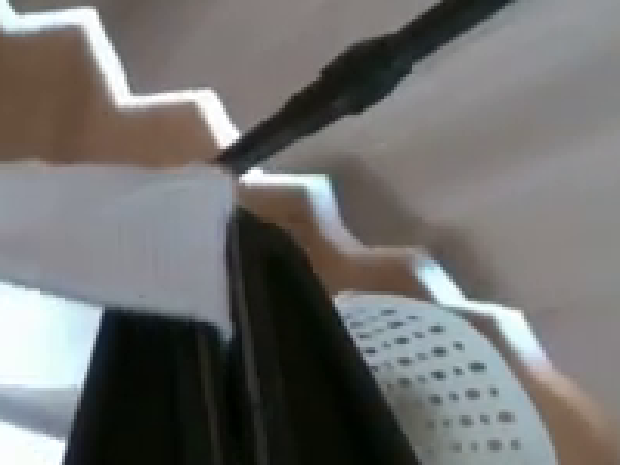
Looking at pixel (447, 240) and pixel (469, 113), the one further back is pixel (447, 240).
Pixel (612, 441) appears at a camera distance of 1.70 meters.
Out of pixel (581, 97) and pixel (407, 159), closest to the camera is pixel (581, 97).
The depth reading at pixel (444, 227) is 1.39 meters.
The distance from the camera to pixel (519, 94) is 1.12 meters.
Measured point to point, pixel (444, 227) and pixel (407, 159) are 0.12 meters apart.
